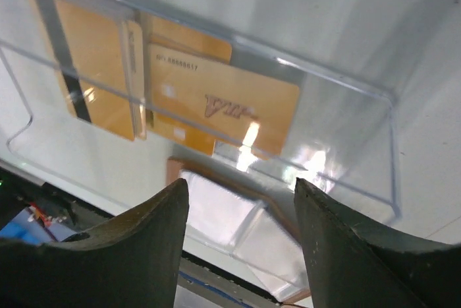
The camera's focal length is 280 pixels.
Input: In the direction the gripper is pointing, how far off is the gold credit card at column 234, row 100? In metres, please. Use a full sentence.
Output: In the gripper's forward direction, the gap from the tips to the gold credit card at column 234, row 100 measures 0.046m.
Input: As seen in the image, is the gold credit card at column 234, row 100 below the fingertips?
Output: No.
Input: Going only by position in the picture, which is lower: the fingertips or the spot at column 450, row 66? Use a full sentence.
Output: The fingertips are lower in the picture.
